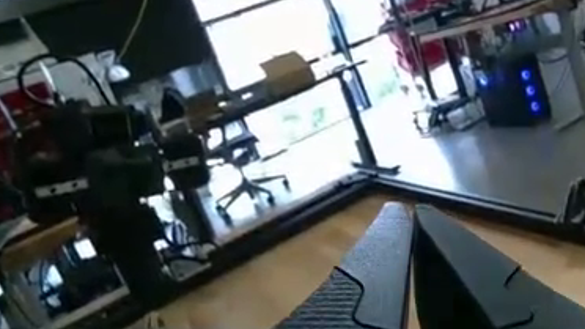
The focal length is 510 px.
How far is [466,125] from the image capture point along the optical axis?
4287 mm

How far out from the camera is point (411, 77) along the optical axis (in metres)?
4.674

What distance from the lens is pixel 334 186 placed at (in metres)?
0.902

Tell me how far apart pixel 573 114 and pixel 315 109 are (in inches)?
83.65

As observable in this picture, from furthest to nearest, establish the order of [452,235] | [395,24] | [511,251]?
[395,24]
[511,251]
[452,235]

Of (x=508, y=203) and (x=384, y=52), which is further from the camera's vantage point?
(x=384, y=52)

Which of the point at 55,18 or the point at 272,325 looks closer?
the point at 272,325

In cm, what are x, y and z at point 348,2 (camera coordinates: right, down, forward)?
(51.5, -149.0, 464.8)

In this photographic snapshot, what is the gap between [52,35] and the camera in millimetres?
4657

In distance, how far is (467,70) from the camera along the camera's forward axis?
4369mm

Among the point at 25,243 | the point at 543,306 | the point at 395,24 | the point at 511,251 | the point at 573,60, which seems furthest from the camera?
the point at 395,24

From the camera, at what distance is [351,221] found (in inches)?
30.24

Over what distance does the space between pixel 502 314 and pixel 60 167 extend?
0.579m

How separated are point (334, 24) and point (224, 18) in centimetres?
97.6

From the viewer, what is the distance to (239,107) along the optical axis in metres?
3.448

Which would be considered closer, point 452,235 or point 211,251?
point 452,235

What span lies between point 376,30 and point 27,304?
3.488 meters

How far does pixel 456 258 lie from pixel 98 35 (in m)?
5.007

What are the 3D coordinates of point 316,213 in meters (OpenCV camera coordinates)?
(0.041, 0.078, 0.836)

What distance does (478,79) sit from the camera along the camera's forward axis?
388.6 cm

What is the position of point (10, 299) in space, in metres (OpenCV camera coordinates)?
(-1.158, 0.560, 2.349)

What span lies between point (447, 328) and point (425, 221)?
0.074 feet

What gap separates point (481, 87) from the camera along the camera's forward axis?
3.874 meters
